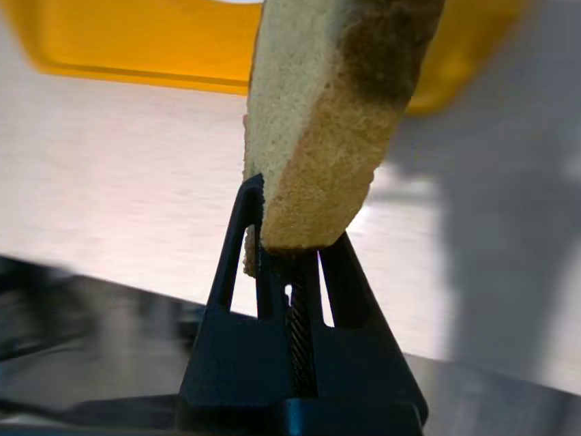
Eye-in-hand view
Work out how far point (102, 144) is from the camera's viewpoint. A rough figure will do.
38cm.
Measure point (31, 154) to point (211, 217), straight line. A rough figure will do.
20cm.
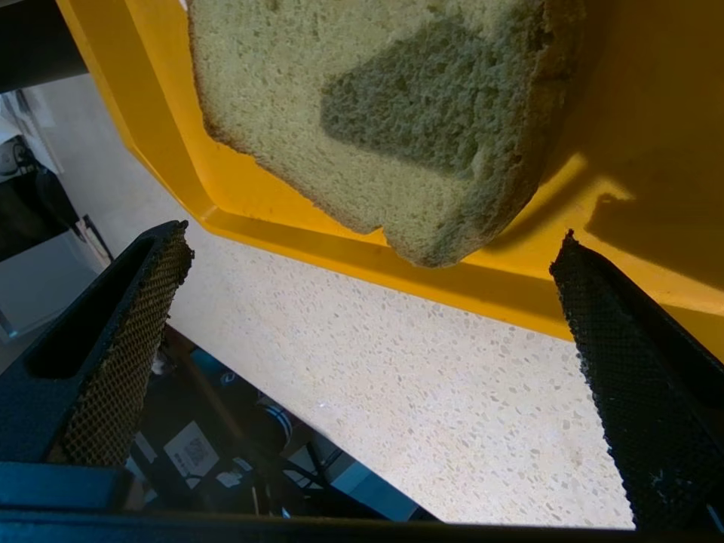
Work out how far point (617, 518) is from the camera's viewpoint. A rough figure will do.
19cm.
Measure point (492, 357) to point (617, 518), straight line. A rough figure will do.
8cm.
